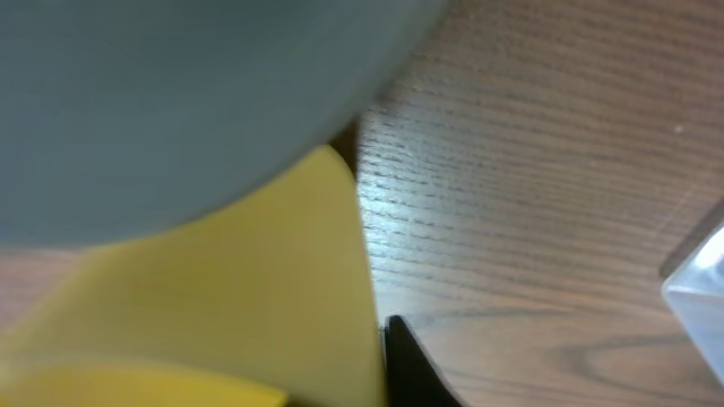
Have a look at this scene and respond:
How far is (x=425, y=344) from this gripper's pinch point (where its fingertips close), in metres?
0.114

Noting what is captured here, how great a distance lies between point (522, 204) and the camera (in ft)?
0.452

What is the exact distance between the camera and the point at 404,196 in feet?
0.441

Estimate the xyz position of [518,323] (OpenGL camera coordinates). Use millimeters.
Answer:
(78, -61, -186)

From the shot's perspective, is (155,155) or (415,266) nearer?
(155,155)

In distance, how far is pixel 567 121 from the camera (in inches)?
4.60

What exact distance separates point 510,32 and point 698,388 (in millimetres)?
276

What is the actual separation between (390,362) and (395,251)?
0.082 meters

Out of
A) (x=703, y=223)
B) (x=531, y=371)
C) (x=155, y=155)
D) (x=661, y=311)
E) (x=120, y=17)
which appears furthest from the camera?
(x=531, y=371)

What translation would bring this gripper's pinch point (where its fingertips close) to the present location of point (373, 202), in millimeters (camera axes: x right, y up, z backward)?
(4, 34, -41)

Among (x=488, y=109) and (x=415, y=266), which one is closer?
(x=488, y=109)

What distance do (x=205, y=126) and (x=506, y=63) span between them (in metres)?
0.093

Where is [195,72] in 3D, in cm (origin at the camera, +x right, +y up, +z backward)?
(-4.9, 3.8, -10.6)

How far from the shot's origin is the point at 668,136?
12.1 centimetres

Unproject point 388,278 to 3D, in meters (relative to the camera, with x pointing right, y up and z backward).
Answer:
(0.010, -0.033, -0.161)

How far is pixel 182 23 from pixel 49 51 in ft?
0.133

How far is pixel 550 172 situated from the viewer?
129 mm

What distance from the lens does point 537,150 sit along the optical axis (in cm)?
12.4

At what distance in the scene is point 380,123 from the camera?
116 mm

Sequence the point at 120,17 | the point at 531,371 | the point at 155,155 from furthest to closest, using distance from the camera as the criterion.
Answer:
1. the point at 531,371
2. the point at 155,155
3. the point at 120,17

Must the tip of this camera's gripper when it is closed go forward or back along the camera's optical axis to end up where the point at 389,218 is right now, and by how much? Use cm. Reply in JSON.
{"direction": "forward", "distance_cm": 4.6}

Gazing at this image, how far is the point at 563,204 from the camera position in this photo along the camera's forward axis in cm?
13.8

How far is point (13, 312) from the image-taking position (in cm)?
17.0

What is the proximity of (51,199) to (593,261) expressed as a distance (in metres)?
0.216

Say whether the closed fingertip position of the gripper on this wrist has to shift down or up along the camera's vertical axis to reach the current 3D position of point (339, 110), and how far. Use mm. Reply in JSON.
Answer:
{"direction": "up", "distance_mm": 63}

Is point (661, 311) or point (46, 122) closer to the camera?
point (46, 122)

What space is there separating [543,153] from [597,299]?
3.77 inches
